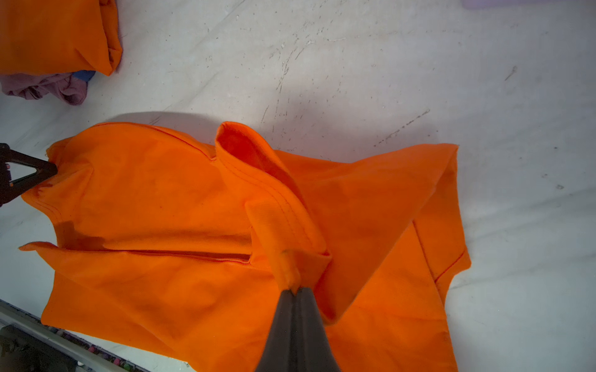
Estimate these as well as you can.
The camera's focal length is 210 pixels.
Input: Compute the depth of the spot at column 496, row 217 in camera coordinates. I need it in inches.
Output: Approximately 6.7 inches
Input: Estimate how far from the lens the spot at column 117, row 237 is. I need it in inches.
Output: Approximately 11.5 inches
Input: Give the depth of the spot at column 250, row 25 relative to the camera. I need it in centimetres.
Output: Approximately 24.2 centimetres
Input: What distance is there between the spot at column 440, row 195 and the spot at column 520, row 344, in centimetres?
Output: Approximately 12.3 centimetres
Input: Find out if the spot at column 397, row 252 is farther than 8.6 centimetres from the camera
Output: Yes
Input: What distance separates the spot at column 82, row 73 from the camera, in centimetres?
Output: Approximately 31.1 centimetres
